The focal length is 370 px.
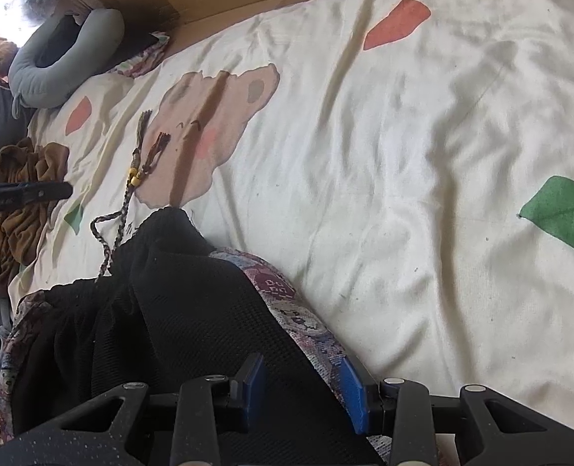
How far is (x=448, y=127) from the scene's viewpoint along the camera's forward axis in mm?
225

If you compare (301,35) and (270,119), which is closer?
(270,119)

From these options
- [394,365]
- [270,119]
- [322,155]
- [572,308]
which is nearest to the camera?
[572,308]

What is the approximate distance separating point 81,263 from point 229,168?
0.259m

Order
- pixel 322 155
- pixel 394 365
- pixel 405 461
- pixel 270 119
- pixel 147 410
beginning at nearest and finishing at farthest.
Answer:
1. pixel 405 461
2. pixel 147 410
3. pixel 394 365
4. pixel 322 155
5. pixel 270 119

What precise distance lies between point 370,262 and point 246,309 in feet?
0.254

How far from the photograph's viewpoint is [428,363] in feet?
0.572

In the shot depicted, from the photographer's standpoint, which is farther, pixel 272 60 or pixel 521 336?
pixel 272 60

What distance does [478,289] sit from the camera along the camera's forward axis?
175mm

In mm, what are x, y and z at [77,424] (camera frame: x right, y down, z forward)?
(-49, 41, 67)

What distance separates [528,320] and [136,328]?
240 millimetres

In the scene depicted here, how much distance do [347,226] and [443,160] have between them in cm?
7.5

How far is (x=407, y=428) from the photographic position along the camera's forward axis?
0.067 m

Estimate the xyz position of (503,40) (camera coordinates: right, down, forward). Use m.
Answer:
(0.164, -0.156, 0.227)

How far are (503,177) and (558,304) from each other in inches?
3.23

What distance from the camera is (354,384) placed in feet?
0.349

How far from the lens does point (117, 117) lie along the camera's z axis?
549 mm

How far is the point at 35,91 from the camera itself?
57.6 centimetres

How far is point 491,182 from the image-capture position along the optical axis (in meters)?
0.195

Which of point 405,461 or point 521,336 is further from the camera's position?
point 521,336

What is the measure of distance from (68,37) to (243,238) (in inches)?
27.93

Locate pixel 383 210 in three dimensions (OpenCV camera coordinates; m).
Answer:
(0.059, -0.015, 0.226)

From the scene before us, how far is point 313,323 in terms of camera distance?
0.205 metres
